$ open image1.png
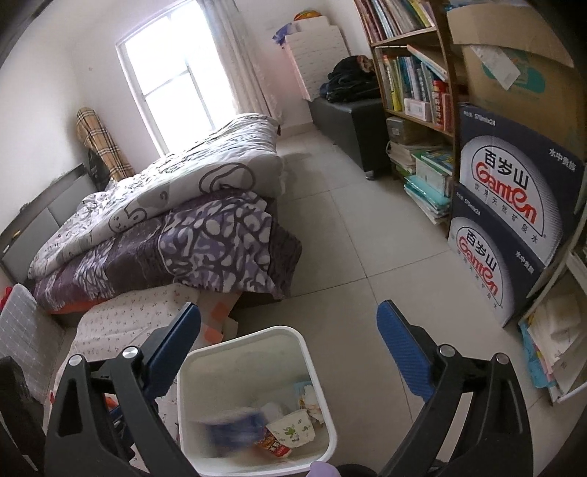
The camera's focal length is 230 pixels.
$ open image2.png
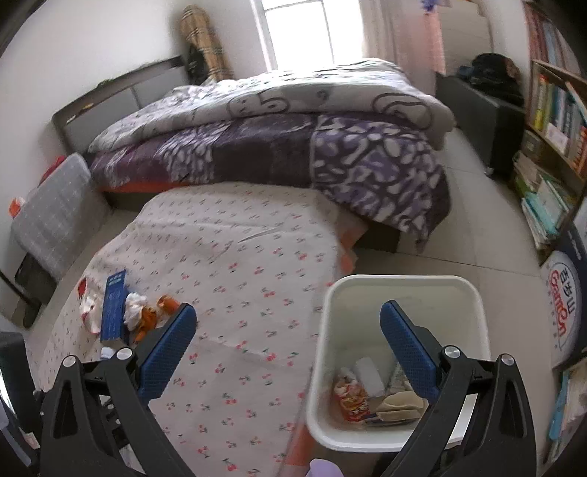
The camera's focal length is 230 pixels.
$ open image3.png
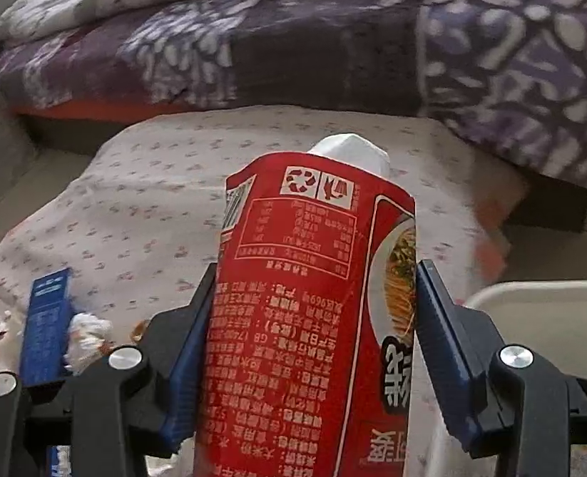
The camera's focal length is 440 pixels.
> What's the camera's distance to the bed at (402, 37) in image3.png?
43.0 cm, roughly.
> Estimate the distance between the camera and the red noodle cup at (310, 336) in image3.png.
Roughly 8.7 cm.
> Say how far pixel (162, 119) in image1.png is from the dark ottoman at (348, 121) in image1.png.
Looks like 228.1 cm.
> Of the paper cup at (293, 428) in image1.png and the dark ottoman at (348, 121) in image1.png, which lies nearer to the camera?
That would be the paper cup.
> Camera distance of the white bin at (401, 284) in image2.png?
28.6 cm from the camera.
